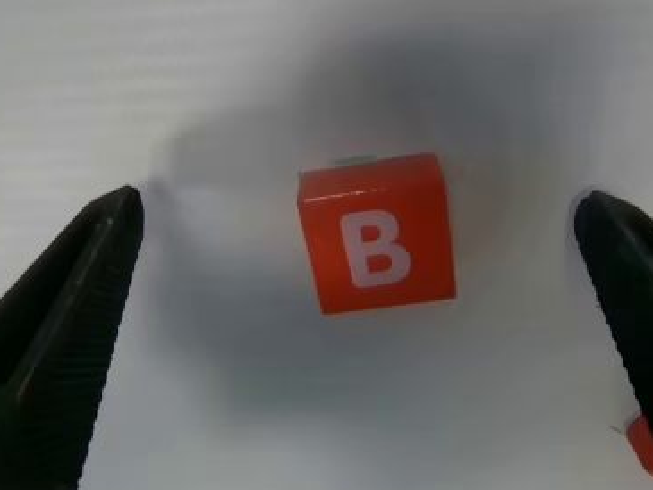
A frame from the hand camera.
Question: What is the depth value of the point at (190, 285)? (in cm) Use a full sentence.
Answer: By my estimate, the point at (190, 285) is 14.4 centimeters from the camera.

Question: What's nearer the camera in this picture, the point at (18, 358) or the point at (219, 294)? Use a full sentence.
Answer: From the camera's viewpoint, the closer of the point at (18, 358) and the point at (219, 294) is the point at (18, 358).

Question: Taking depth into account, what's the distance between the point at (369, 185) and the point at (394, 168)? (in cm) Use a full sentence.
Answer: As the crow flies, the point at (369, 185) to the point at (394, 168) is 0.9 centimeters.

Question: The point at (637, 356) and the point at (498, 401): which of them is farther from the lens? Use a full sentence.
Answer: Of the point at (637, 356) and the point at (498, 401), the more distant from the viewpoint is the point at (498, 401).

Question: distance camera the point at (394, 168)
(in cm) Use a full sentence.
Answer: The distance between the lens and the point at (394, 168) is 12.2 centimeters.

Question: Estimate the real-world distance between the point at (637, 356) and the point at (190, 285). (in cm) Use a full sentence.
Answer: The vector from the point at (637, 356) to the point at (190, 285) has a length of 9.8 centimeters.

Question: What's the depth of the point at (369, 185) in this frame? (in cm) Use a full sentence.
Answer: The camera is separated from the point at (369, 185) by 11.6 centimeters.

